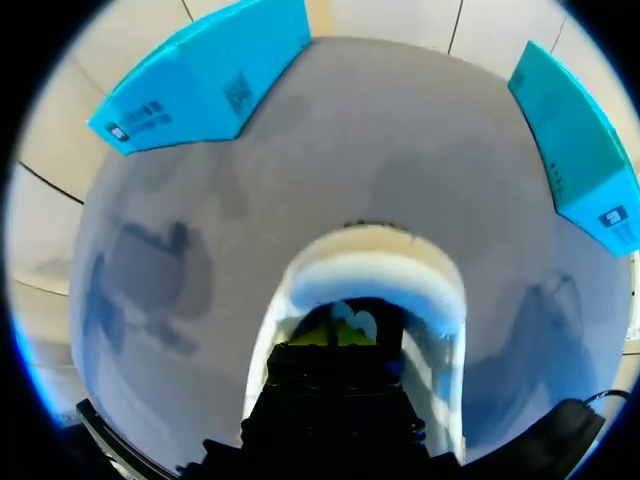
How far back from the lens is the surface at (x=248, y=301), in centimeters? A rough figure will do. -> Its depth is about 16cm.
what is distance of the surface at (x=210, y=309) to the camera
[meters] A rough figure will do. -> Somewhere near 0.16m.
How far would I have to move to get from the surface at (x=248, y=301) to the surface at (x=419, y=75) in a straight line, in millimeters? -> 360mm
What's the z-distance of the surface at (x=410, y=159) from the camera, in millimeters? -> 177mm.
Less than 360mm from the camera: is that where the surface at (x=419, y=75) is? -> Yes.
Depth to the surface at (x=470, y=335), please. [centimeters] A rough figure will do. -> The depth is 14cm.
